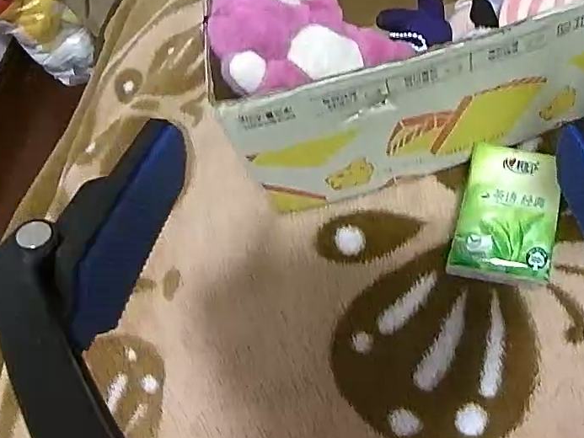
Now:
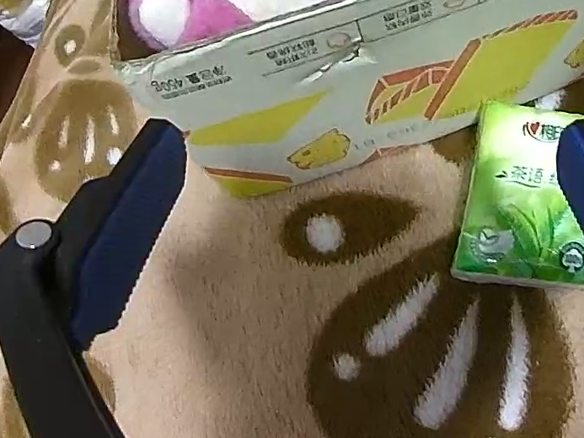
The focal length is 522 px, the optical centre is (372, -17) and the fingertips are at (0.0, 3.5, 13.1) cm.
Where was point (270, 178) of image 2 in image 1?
[310, 195]
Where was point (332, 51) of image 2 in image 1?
[368, 100]
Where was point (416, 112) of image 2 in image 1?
[424, 148]
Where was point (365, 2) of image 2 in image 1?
[392, 68]
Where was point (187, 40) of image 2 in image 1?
[264, 88]
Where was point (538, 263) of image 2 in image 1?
[511, 262]
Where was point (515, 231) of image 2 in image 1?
[493, 237]
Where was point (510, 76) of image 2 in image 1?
[495, 124]
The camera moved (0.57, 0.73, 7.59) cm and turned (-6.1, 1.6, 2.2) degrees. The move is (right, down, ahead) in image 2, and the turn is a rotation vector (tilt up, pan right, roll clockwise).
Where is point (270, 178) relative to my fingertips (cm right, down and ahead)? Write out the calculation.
Match in image 1: (310, 195)
Lens distortion: too large to triangulate
Estimated depth ≈ 21.6 cm
Right of the camera ≈ -4.5 cm
Down from the camera ≈ 8.6 cm
From the fingertips = (right, down, depth) − fingertips = (-4.5, 8.6, 21.6) − (0.0, 3.5, 13.1) = (-4.5, 5.1, 8.5) cm
Between the fingers? no
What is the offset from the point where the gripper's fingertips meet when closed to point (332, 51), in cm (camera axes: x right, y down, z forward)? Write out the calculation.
Match in image 1: (368, 100)
Lens distortion: small
Corrected for the turn = (368, 100) rotated by (6.1, -1.6, -2.2) degrees = (357, 43)
Shift in x = 357 − 332 = 25 px
Pixels from centre = 357 − 372 = -15 px
Depth = (focal length × move right − pixels from centre × move ahead) / shift = (522 × 0.57 − (-15) × 7.59) / 25 = (297.54 − (-113.85)) / 25 = 411.39 / 25 = 16.5 cm
Right of the camera = (x − centre x) × depth / focal length = (332 − 372) × 16.5 / 522 = -1.3 cm
Down from the camera = (y − centre y) × depth / focal length = (51 − (-17)) × 16.5 / 522 = 2.1 cm
From the fingertips = (right, down, depth) − fingertips = (-1.3, 2.1, 16.5) − (0.0, 3.5, 13.1) = (-1.3, -1.4, 3.4) cm
Between the fingers? no
